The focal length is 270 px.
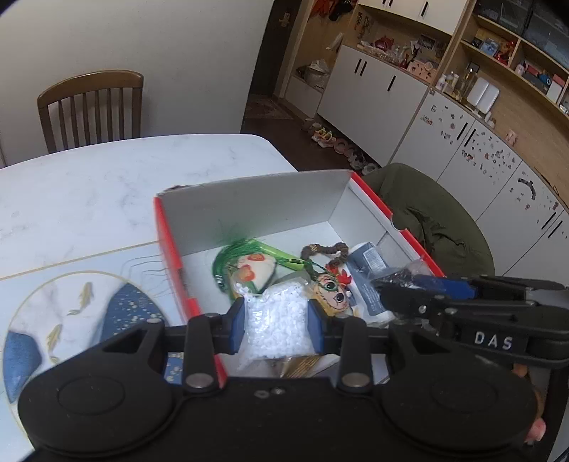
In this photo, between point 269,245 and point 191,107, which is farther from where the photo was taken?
point 191,107

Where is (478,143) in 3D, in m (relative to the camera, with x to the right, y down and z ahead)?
(1.250, -0.625, 1.239)

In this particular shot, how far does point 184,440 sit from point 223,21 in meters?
1.275

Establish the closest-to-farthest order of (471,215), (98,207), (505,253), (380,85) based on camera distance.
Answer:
(98,207) → (505,253) → (471,215) → (380,85)

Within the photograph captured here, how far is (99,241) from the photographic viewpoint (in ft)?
0.999

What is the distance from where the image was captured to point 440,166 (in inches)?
60.15

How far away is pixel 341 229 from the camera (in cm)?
42.3

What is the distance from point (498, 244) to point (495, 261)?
0.379 ft

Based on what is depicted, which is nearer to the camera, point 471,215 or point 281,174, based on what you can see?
point 281,174

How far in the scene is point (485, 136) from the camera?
3.868 feet

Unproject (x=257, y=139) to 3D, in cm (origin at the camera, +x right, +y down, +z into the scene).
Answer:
(-5.2, -23.8, 57.8)

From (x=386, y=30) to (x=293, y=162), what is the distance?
1637 millimetres

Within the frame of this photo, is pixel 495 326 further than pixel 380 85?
No

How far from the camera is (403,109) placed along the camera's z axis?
1.632 m

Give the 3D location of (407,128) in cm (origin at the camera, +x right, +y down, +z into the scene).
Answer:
(93.9, -84.3, 166.4)

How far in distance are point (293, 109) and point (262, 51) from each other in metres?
0.772

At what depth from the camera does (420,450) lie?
36mm

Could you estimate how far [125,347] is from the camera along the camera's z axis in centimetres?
7.3

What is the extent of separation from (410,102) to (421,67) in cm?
39.1

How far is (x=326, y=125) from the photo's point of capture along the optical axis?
2400mm

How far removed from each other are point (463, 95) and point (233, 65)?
163.9cm

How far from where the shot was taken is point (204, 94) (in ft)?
3.521

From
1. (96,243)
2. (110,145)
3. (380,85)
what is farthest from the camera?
(380,85)
